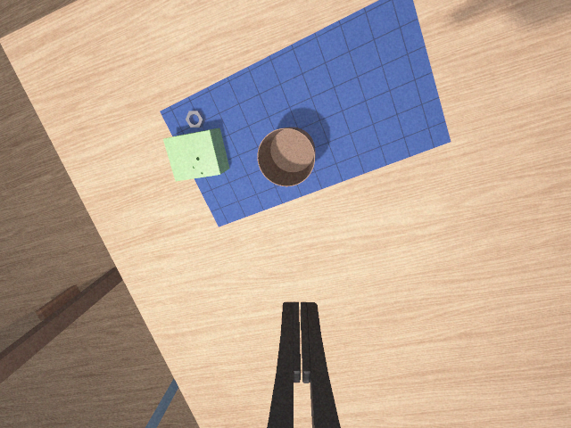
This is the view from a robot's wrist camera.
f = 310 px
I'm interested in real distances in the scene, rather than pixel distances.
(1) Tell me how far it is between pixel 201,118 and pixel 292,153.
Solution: 15.9 cm.
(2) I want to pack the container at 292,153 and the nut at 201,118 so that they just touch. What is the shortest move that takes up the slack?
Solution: 11.6 cm.
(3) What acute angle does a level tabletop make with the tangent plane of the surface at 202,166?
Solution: 0°.
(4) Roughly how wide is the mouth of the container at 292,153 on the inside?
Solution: 8.1 cm.
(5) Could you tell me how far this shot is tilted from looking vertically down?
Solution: 21°.
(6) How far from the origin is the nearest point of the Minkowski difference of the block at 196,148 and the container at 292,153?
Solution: 7.4 cm.
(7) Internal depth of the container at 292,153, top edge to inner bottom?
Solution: 7.6 cm.
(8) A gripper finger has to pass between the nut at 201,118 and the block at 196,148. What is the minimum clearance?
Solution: 0.6 cm.
